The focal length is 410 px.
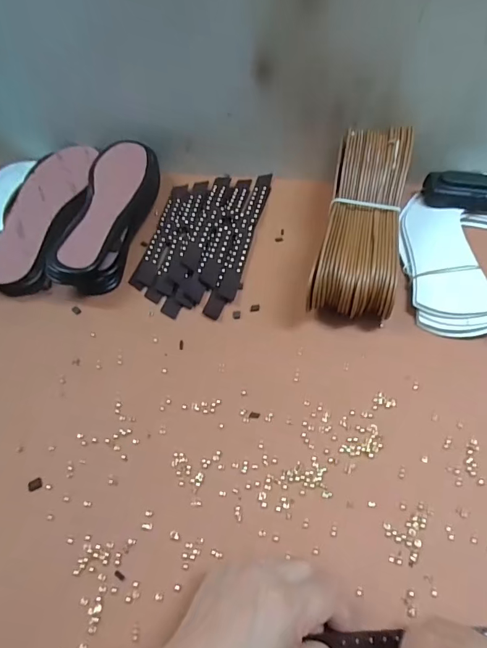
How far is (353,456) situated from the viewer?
1.096ft

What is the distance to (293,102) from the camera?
0.480 meters

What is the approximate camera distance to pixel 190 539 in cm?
30.0

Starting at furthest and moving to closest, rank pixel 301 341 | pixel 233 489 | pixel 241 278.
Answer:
pixel 241 278
pixel 301 341
pixel 233 489

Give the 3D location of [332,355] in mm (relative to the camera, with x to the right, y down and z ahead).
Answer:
(86, 31, 392)

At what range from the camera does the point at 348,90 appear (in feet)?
1.537

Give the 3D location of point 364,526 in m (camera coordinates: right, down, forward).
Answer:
(0.091, 0.152, 0.304)

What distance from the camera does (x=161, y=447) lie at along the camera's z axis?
1.119ft

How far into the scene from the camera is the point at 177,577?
28.5 centimetres

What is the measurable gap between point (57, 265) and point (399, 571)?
0.386 m

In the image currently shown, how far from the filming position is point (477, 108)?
45.9 centimetres

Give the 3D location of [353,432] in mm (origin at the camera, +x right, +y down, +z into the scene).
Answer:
(94, 93, 346)

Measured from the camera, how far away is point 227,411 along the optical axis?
1.180 ft

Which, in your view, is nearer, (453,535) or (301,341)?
(453,535)

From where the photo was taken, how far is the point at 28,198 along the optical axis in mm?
478

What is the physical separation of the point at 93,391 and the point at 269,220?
11.12 inches

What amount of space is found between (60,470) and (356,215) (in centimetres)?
36.4

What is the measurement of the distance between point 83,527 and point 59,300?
0.750 feet

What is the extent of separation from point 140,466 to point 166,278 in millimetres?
199

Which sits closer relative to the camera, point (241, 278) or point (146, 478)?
point (146, 478)

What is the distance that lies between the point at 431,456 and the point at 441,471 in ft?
0.041

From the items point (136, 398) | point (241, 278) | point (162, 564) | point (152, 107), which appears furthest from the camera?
point (152, 107)

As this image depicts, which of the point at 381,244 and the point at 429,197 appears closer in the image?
the point at 381,244
